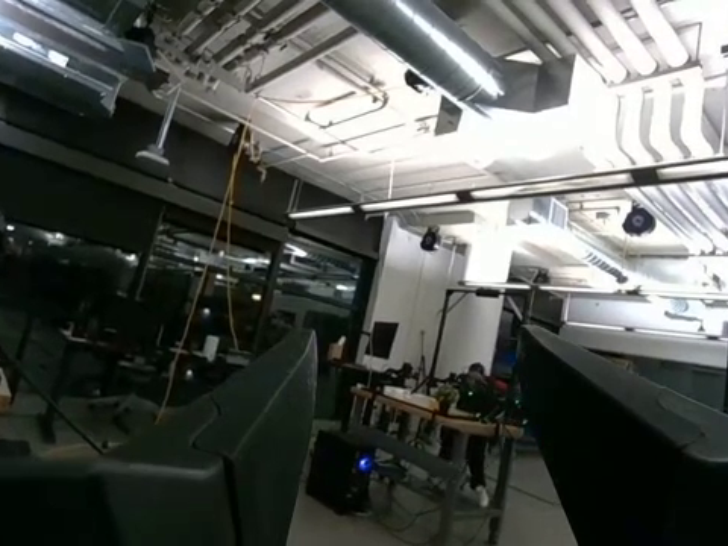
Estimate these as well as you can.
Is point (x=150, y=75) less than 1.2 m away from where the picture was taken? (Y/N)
N.
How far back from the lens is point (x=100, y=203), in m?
3.82
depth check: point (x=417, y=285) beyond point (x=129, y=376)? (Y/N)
Y.
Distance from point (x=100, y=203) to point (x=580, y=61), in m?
3.44
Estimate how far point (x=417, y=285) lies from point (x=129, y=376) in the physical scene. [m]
2.56
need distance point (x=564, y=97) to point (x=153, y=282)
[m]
3.26
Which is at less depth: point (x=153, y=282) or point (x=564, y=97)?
point (x=564, y=97)
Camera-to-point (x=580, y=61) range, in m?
2.27
